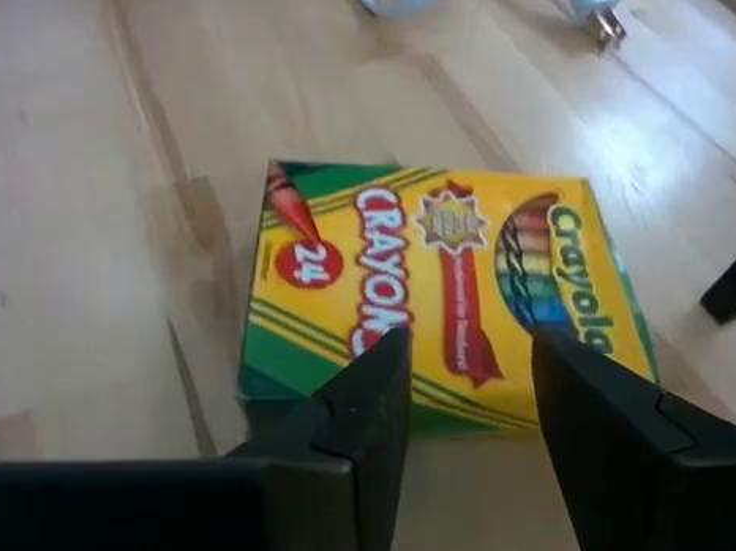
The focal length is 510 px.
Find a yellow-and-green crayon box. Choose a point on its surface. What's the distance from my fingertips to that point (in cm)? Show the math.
Where the fingertips would meet: pixel (485, 354), depth ≈ 10.9 cm
Yellow-and-green crayon box: pixel (463, 254), depth ≈ 13.3 cm
Ahead = object depth − fingertip depth = 13.3 − 10.9 = 2.4 cm
Right of the fingertips ≈ -0.3 cm
Down from the fingertips ≈ -2.2 cm
Distance = √(ahead² + right² + down²) = √(2.4² + (-0.3)² + (-2.2)²) = 3.3 cm
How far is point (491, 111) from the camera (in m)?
0.207
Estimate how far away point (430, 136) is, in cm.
19.2
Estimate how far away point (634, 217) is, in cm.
18.9
